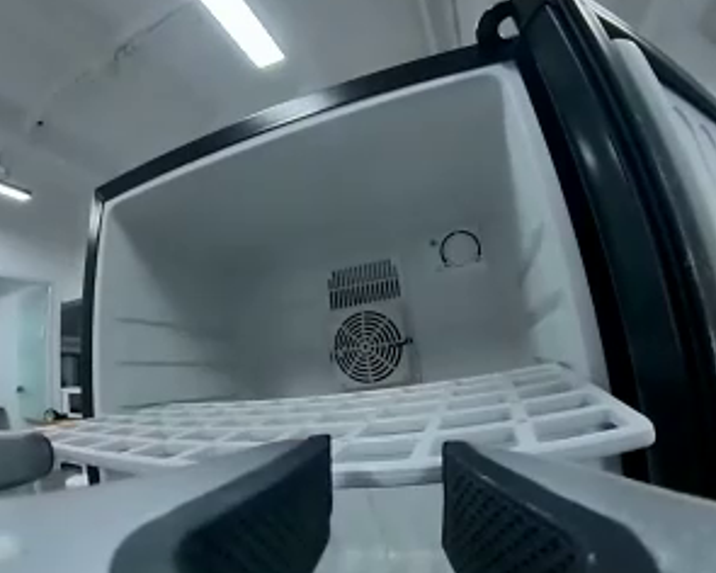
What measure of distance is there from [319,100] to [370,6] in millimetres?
2427

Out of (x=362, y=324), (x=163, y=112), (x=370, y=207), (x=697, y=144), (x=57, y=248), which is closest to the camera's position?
(x=697, y=144)

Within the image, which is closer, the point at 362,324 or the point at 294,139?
the point at 294,139

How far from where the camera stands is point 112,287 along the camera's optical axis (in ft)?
1.01

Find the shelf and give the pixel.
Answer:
(362, 421)

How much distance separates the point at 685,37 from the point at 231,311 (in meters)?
3.83

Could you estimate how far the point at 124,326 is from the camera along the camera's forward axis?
31.3cm

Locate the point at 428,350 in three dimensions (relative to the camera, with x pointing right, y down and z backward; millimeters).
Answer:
(75, 70, -388)

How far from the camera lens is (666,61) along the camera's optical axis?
0.19 metres

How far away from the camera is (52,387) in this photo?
3560mm

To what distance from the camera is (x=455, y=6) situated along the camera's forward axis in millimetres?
2015

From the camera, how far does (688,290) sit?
0.377 feet

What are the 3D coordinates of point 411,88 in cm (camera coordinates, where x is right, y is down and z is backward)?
(3.4, -12.9, -21.9)

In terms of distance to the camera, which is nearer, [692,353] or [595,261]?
[692,353]

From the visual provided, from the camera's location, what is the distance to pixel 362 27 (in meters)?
2.15

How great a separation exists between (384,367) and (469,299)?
118mm

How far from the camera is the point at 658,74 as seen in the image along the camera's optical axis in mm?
188

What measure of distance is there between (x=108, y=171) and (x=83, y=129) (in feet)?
1.99
